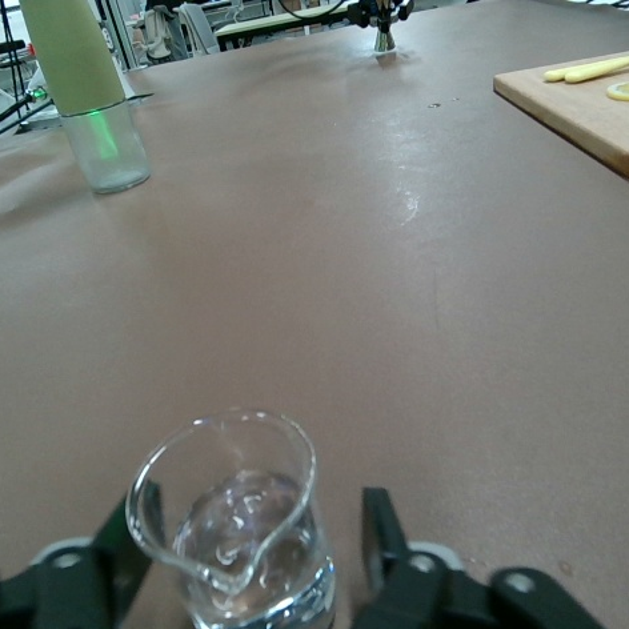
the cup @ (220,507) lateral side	Left.
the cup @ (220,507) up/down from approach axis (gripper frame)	Up 0.2 inches.
